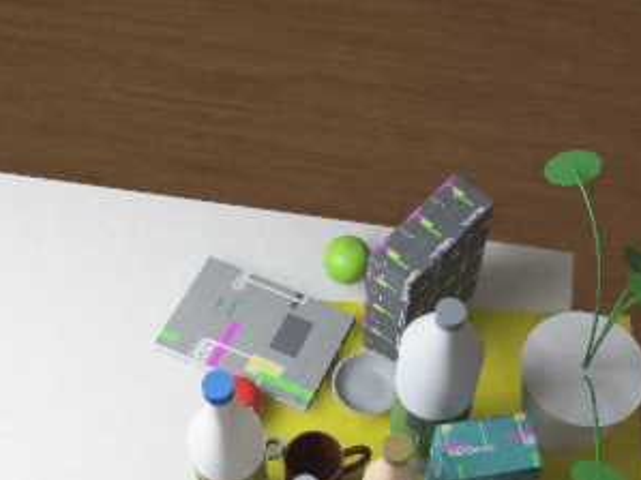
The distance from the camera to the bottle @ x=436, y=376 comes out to four feet.
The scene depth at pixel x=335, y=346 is five feet.
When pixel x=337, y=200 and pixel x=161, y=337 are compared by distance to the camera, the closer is pixel x=161, y=337.
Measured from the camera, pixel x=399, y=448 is four feet away.
